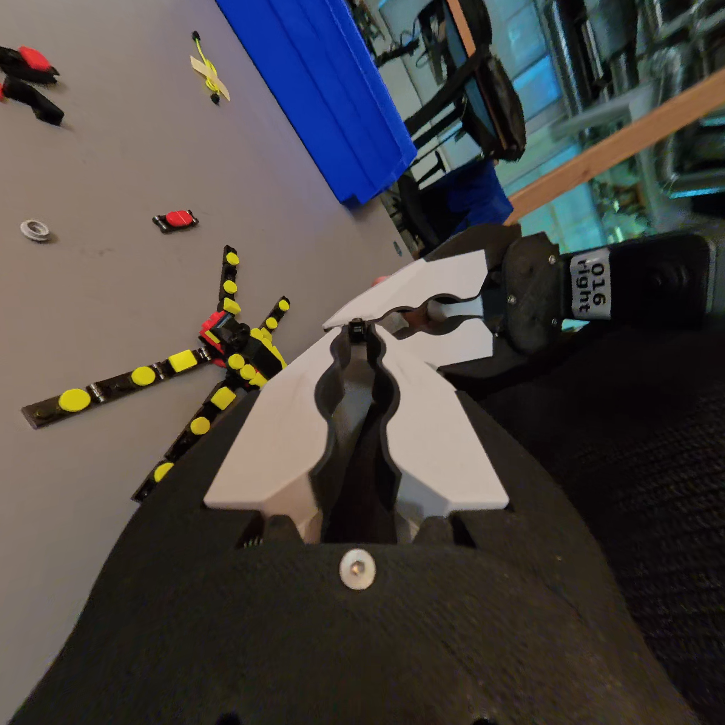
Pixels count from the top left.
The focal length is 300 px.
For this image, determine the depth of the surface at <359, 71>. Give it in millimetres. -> 331 millimetres
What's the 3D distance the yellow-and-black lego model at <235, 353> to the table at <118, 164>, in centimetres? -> 12.2 centimetres
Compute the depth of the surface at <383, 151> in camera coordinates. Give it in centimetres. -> 36.9 centimetres
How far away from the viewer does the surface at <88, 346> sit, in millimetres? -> 124 millimetres
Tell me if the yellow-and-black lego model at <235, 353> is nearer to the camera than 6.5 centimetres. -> no
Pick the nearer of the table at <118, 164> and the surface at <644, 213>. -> the table at <118, 164>
